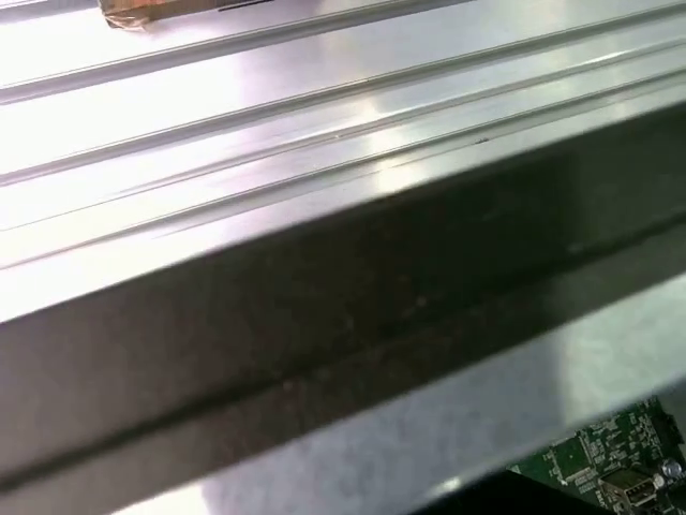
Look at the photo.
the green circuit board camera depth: 0.186 m
